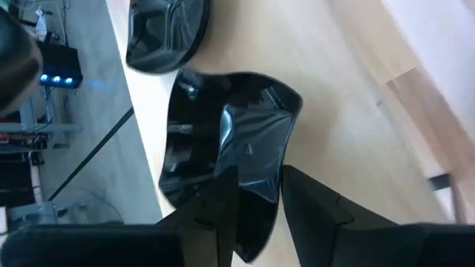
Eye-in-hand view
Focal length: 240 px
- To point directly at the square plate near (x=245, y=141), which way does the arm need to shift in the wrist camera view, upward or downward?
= up
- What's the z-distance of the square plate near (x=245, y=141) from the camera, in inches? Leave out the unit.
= 4
